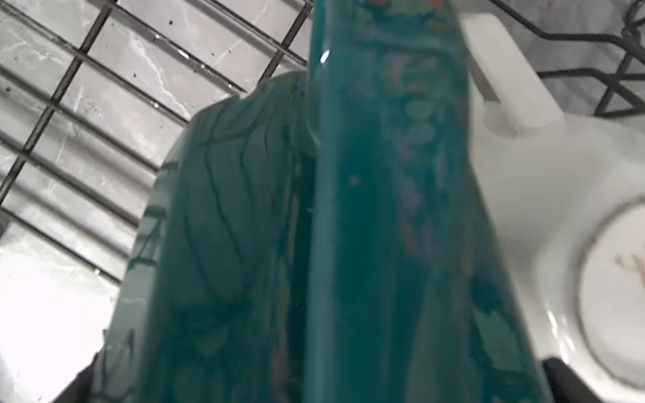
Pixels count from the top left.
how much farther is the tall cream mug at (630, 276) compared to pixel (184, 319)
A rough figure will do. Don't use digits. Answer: two inches
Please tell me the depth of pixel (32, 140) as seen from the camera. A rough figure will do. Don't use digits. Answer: nine inches
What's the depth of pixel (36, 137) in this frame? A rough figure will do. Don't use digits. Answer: nine inches
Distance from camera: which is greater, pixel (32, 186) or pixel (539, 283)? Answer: pixel (32, 186)
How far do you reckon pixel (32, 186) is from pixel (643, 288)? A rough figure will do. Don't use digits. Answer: ten inches
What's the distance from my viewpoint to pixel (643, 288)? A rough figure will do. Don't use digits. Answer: five inches
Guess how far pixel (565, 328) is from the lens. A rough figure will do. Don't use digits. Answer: five inches
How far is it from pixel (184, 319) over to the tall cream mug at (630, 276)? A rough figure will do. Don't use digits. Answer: four inches
